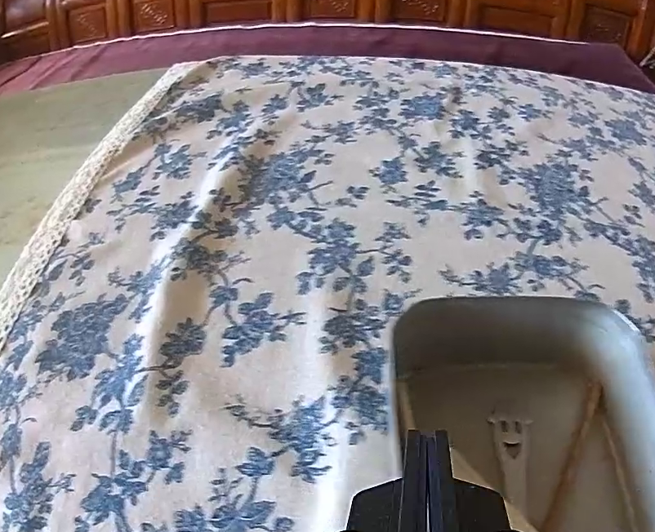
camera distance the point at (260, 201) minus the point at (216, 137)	-3 in
